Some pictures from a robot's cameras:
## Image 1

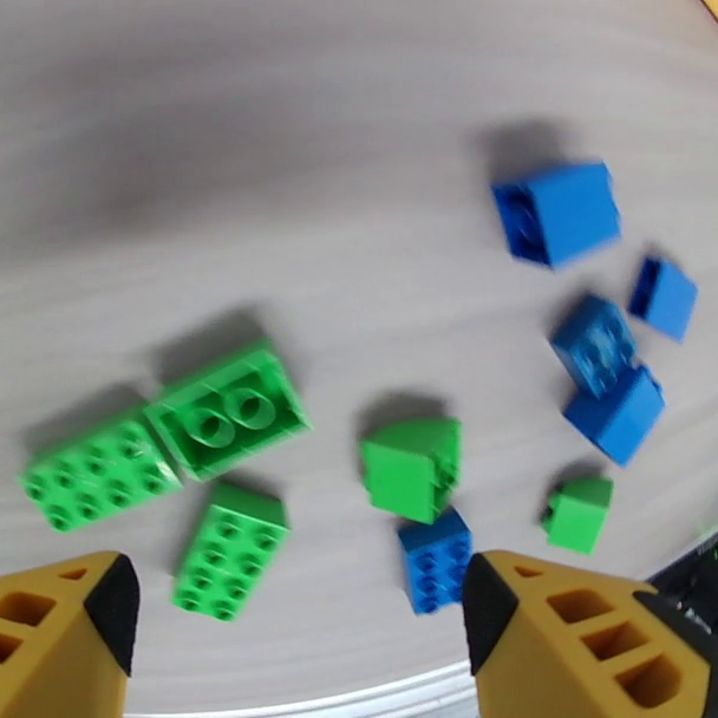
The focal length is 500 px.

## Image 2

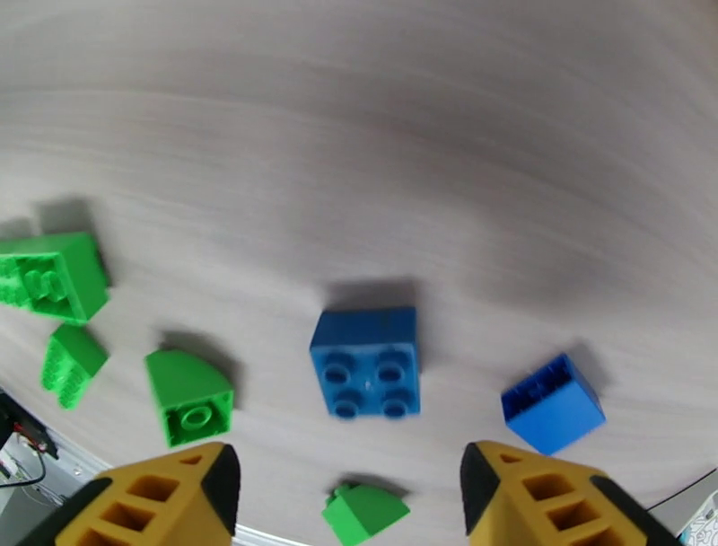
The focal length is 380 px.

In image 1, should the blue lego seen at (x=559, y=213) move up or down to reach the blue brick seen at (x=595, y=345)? down
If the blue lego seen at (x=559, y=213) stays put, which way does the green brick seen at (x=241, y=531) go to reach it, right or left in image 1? right
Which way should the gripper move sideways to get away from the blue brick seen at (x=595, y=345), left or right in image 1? left
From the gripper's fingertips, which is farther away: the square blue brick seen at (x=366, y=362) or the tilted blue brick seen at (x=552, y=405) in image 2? the tilted blue brick
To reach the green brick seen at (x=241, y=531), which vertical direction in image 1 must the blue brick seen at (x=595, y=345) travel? down
